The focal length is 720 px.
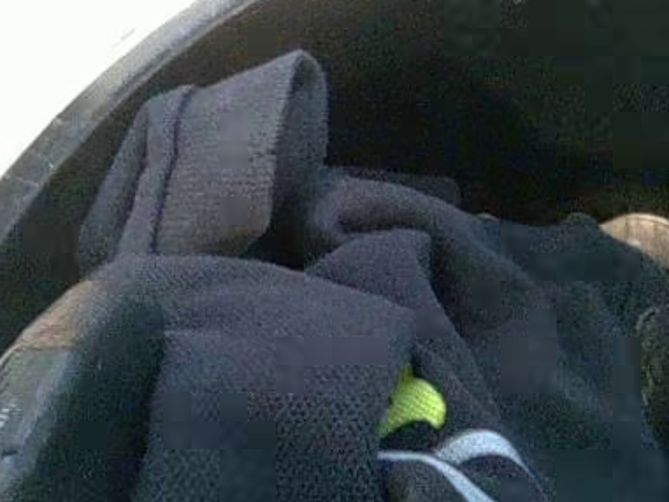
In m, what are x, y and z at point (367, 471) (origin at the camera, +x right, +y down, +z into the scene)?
(0.004, 0.027, 0.088)

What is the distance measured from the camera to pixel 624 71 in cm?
22.3

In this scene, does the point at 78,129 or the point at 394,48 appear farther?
the point at 394,48

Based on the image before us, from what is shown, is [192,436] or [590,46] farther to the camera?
[590,46]

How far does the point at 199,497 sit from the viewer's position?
8.4cm

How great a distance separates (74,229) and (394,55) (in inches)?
4.07

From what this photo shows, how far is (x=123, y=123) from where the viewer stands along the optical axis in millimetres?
168

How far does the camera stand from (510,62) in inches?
8.72

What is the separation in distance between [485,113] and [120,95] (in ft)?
0.411

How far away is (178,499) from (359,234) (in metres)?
0.076

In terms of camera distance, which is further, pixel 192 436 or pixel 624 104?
pixel 624 104

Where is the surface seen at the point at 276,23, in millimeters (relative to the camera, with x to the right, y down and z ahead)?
(-15, -59, 183)

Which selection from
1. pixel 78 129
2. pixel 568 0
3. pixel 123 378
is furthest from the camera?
pixel 568 0

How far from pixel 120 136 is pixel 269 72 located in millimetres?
42

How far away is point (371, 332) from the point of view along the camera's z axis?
0.105 metres

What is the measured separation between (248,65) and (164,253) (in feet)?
0.228

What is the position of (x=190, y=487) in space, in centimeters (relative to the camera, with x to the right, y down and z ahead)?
(-1.7, 2.8, 8.4)

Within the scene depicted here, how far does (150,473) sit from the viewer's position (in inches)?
3.35

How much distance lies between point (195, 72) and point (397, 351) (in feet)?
0.346

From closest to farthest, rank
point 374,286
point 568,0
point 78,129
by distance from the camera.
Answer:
point 374,286
point 78,129
point 568,0

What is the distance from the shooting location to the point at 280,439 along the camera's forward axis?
0.289ft

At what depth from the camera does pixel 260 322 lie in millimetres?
102

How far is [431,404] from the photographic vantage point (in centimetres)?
10.4
